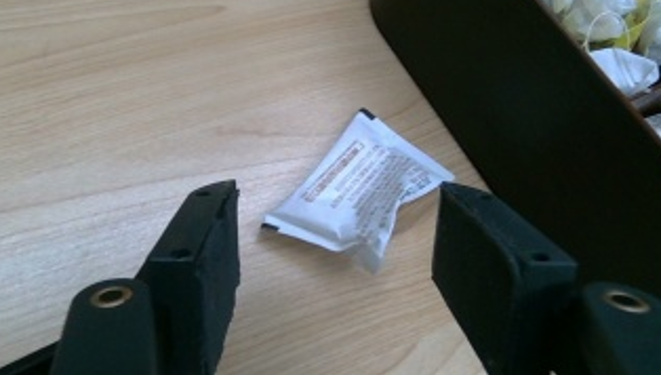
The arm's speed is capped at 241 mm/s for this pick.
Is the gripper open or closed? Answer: The gripper is open.
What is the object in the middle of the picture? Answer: It is a small, crinkled white packet with printed text on it.
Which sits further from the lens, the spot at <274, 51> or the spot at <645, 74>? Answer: The spot at <274, 51>.
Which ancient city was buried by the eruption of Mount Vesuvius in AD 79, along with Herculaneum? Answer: Pompeii
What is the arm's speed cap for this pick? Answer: The arm's speed is capped at 241 mm/s.
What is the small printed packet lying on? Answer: A light wood-grain surface
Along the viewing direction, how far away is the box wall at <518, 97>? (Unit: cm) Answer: 17 cm.
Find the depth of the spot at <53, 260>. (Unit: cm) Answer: 13 cm.
